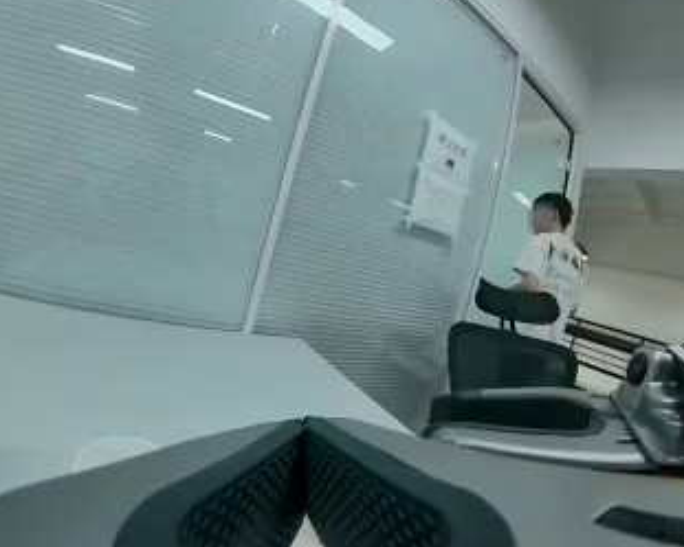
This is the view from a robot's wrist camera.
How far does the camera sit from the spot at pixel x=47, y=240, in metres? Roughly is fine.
0.67 metres
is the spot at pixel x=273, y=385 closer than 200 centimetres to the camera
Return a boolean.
true
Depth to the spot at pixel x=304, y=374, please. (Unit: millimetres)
837 millimetres
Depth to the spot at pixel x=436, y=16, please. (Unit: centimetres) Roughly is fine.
119 centimetres
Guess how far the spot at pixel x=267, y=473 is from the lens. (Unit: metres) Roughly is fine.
0.09 metres
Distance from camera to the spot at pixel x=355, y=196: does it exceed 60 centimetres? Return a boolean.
true
